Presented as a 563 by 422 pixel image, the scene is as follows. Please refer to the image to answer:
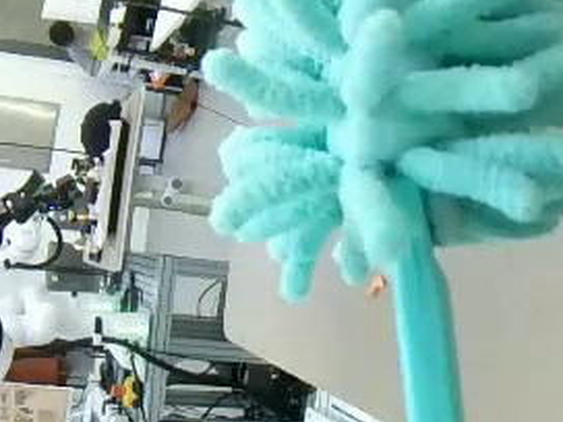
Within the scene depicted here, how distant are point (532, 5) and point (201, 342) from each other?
88.56 inches

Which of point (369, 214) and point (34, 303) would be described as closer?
point (369, 214)

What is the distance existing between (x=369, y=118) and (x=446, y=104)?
1.2cm

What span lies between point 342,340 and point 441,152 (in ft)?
2.287

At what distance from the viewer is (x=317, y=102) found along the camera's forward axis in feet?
0.420

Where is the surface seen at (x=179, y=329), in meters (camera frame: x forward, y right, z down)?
(2.317, -0.323, 0.360)

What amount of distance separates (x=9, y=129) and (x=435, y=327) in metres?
4.912

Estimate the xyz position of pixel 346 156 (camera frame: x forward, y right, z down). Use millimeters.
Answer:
(123, 10, -9)

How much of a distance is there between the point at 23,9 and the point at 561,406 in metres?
4.871

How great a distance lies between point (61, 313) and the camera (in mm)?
2086

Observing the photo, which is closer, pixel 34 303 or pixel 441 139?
pixel 441 139

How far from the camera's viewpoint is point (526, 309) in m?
0.557

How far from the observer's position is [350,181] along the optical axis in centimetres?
12.2

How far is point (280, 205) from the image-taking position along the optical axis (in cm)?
13.2

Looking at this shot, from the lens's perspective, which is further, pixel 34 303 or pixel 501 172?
pixel 34 303

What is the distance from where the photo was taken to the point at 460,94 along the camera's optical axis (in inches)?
4.51

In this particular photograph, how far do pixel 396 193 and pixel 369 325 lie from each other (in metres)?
0.638

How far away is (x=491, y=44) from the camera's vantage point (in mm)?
120

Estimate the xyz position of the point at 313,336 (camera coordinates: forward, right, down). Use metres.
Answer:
(0.863, 0.036, 0.144)

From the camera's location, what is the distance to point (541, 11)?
0.122 m

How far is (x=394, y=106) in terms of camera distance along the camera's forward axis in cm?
11.9
